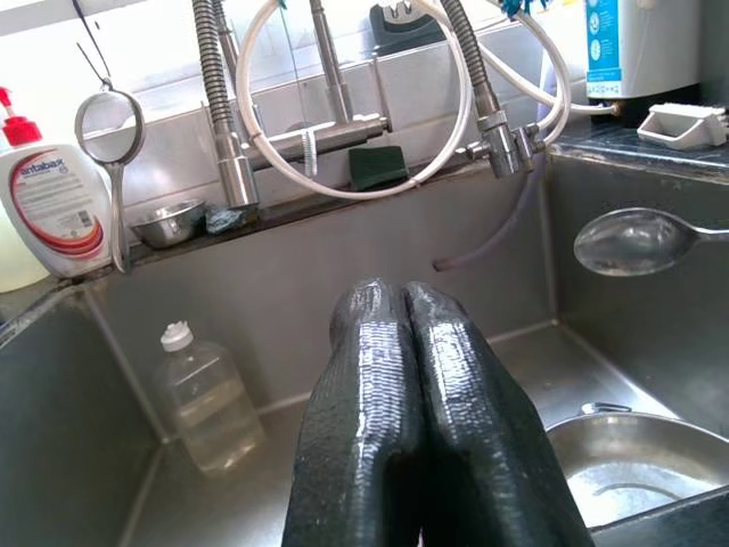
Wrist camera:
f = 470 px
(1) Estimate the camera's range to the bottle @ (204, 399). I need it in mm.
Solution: about 474 mm
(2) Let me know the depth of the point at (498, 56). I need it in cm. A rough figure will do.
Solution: about 53 cm
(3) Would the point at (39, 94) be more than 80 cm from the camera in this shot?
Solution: no
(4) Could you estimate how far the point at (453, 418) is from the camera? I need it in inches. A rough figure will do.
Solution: about 2 in
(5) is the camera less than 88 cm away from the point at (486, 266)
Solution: yes
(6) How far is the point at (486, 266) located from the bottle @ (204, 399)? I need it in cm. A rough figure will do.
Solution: about 35 cm
